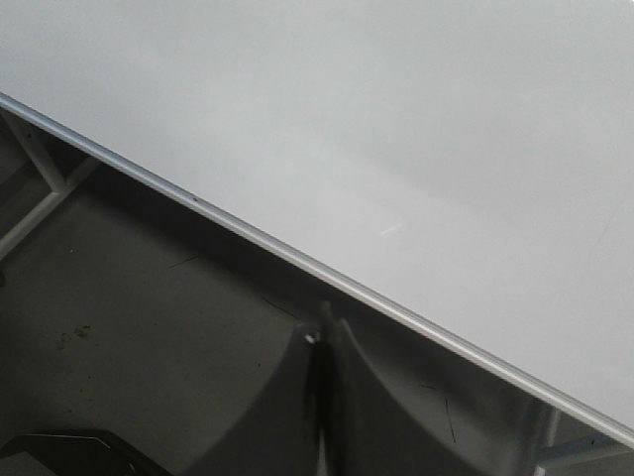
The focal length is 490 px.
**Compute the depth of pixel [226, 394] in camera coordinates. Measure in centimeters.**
105.9 centimeters

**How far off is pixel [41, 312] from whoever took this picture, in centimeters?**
112.6 centimeters

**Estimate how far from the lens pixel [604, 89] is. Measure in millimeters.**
335 millimeters

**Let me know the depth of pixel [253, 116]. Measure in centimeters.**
45.1 centimeters

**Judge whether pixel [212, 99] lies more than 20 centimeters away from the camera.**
yes

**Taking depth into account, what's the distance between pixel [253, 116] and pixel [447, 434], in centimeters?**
86.8 centimeters

